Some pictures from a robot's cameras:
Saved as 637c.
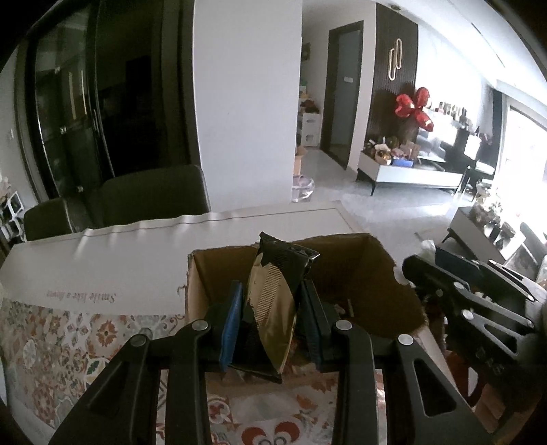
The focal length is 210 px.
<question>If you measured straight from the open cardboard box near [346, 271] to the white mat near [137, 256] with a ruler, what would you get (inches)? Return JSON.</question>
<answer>{"estimate_in": 17.0}</answer>
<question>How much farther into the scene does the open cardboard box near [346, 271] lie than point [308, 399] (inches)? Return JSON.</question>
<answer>{"estimate_in": 3.1}</answer>
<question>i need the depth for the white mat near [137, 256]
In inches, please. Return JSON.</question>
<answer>{"estimate_in": 16.1}</answer>
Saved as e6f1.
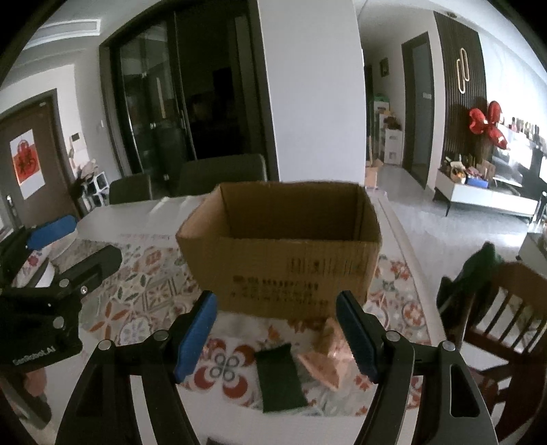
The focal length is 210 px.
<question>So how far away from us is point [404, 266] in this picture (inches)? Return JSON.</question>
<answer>{"estimate_in": 13.3}</answer>
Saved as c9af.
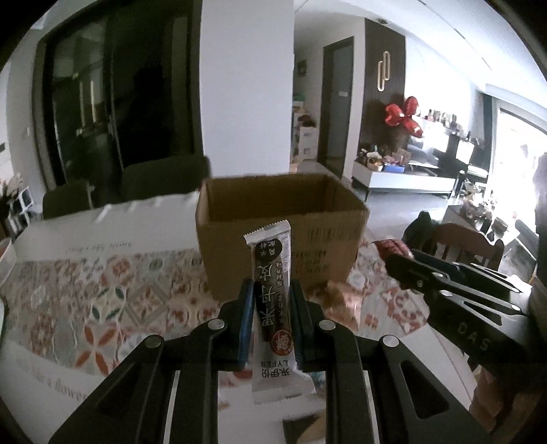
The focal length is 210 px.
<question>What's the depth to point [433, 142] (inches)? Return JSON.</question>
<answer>{"estimate_in": 88.4}</answer>
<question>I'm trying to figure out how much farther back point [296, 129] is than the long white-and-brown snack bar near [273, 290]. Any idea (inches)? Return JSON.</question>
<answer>{"estimate_in": 127.9}</answer>
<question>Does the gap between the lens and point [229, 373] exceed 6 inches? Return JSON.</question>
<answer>{"estimate": true}</answer>
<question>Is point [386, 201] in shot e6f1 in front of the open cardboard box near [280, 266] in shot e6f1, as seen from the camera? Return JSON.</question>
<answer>{"estimate": false}</answer>
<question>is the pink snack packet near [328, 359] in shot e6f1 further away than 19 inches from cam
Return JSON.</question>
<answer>{"estimate": false}</answer>
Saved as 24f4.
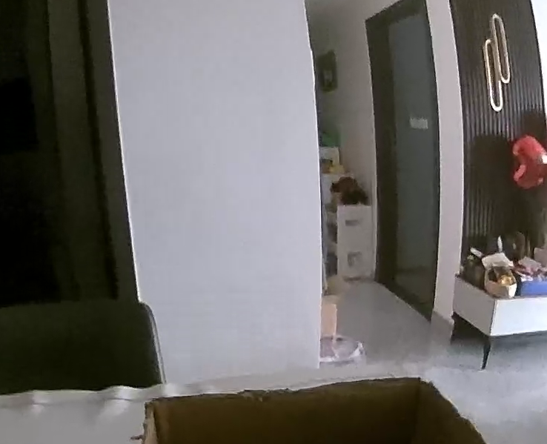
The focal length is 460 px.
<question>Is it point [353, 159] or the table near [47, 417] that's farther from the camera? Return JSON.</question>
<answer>{"estimate": "point [353, 159]"}</answer>
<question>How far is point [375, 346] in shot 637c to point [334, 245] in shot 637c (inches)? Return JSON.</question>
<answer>{"estimate_in": 7.7}</answer>
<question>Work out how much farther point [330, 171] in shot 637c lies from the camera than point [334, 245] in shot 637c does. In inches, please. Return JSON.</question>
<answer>{"estimate_in": 90.3}</answer>
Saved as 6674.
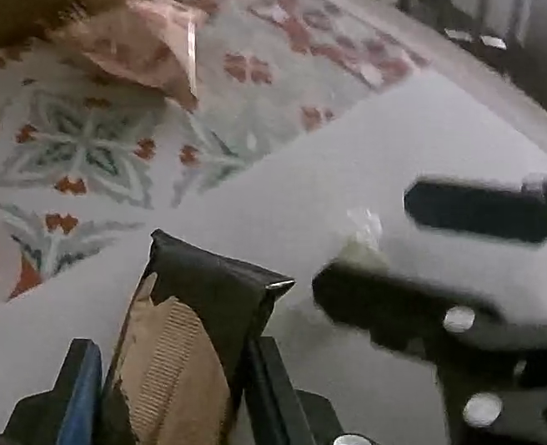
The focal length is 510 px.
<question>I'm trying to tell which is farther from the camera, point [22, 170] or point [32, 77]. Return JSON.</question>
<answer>{"estimate": "point [32, 77]"}</answer>
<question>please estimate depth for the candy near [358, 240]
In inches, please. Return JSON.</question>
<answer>{"estimate_in": 6.7}</answer>
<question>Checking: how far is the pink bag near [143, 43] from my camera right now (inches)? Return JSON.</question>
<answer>{"estimate_in": 7.6}</answer>
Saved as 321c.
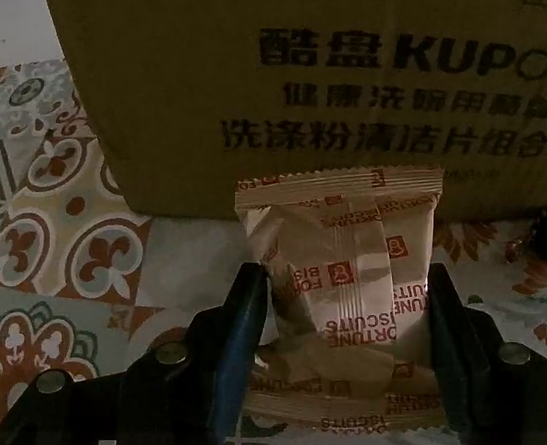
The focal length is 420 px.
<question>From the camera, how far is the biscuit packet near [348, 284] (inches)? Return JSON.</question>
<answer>{"estimate_in": 4.0}</answer>
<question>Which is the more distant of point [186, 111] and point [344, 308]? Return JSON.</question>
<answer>{"estimate": "point [186, 111]"}</answer>
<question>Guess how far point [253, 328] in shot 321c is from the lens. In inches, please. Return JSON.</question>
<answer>{"estimate_in": 3.9}</answer>
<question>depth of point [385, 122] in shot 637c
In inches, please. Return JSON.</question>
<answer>{"estimate_in": 75.1}</answer>
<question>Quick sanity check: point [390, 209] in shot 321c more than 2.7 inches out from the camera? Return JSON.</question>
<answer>{"estimate": true}</answer>
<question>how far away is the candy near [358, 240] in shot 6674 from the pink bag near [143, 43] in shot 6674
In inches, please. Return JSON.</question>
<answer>{"estimate_in": 4.5}</answer>
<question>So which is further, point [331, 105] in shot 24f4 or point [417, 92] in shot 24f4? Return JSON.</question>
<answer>{"estimate": "point [331, 105] in shot 24f4"}</answer>
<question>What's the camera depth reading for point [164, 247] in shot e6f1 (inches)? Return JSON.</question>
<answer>{"estimate_in": 18.7}</answer>
